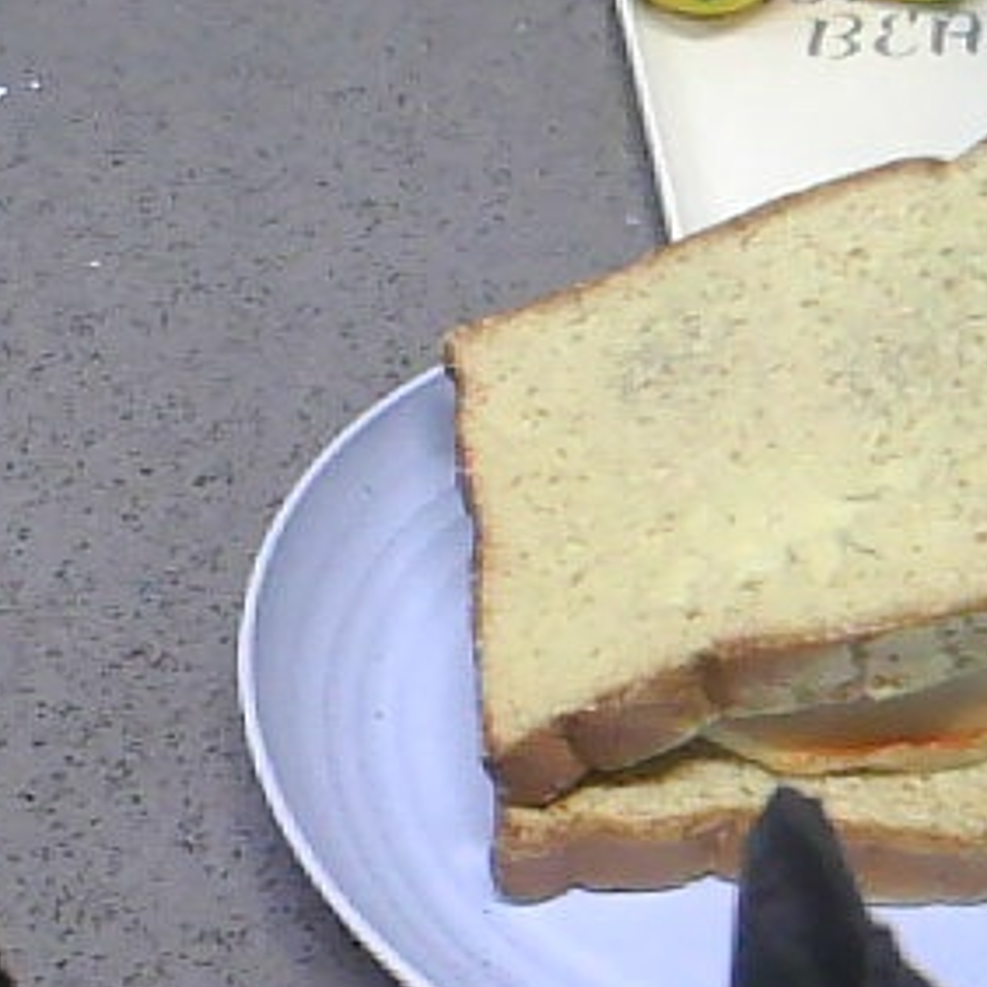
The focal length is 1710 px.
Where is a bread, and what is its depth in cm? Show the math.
Pixel: (775, 470)
Edges: (747, 215), (891, 690)
Apparent size = √((891 − 747)² + (690 − 215)²) = 496 px
Real size ≈ 9.2 cm
Distance from the camera = focal length × real size / apparent size = 1710 × 9.2 / 496 = 31.7 cm
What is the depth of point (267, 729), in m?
0.332
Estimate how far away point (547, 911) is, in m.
0.333
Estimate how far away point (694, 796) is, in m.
0.324
